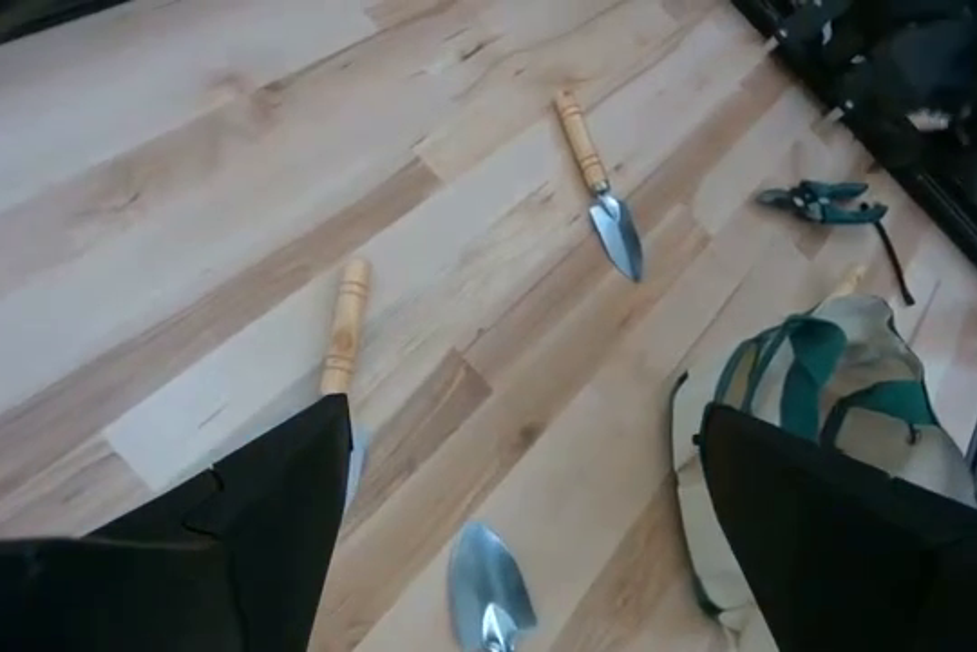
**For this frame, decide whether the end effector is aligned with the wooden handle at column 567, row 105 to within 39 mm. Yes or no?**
No

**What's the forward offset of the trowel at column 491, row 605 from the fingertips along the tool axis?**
Approximately 170 mm

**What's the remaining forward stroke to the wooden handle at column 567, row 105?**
Approximately 436 mm

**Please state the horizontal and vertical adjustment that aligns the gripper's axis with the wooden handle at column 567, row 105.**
55 mm to the right; 66 mm up

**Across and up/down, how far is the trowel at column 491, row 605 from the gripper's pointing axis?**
9 mm to the left; 212 mm down

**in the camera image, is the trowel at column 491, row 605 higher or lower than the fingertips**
Lower

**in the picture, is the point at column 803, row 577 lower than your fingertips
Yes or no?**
Yes

